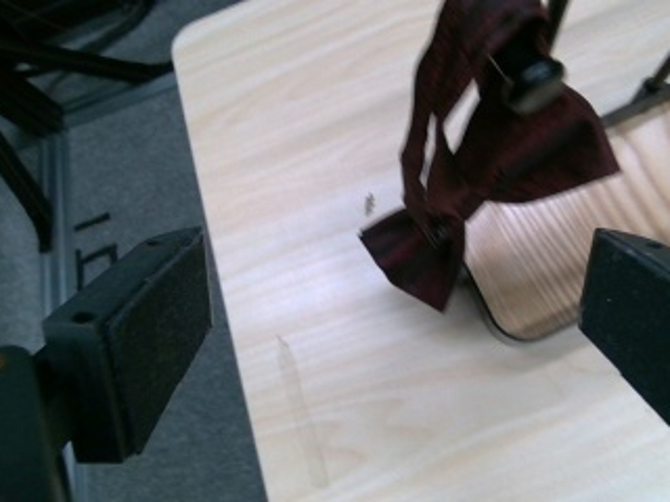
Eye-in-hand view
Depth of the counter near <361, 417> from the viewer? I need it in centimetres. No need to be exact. The depth is 26 cm.
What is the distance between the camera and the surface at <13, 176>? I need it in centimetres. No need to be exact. 115 cm.
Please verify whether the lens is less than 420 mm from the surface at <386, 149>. yes
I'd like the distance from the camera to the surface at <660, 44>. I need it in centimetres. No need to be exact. The depth is 28 cm.
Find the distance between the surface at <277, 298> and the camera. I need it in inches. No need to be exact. Looks like 12 in.
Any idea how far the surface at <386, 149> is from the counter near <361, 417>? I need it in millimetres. Around 173 mm.
